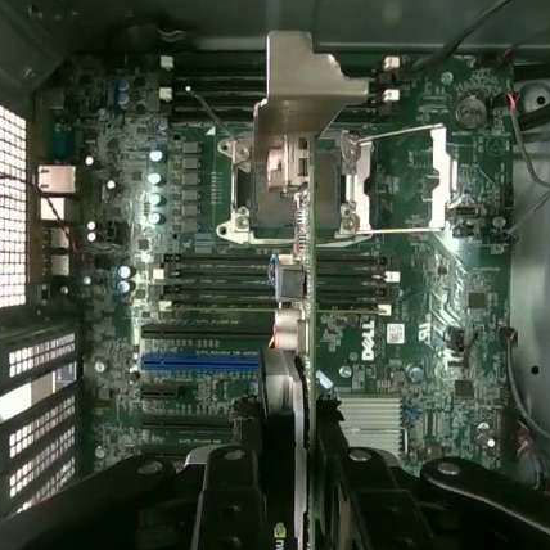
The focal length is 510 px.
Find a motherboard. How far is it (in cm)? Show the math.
Location: (185, 233)
Edges: (78, 263), (507, 260)
Apparent size = √((507 - 78)² + (263 - 260)²) = 429 px
True size ≈ 28.4 cm
Distance from the camera = focal length · true size / apparent size = 510 · 28.4 / 429 = 33.8 cm
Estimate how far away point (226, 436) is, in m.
0.337
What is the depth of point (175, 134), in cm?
33.7
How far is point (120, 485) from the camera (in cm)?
9.5
